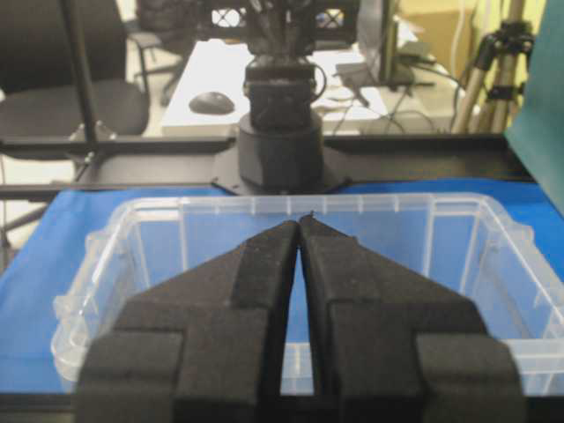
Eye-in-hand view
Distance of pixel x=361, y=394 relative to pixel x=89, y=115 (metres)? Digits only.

0.837

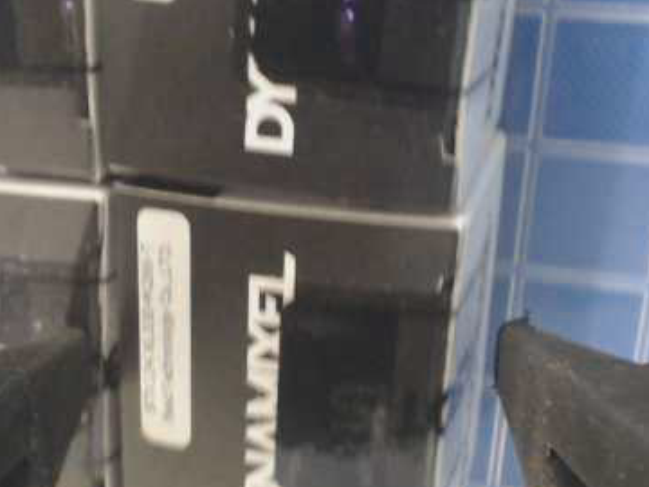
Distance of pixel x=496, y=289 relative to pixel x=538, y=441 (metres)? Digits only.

0.069

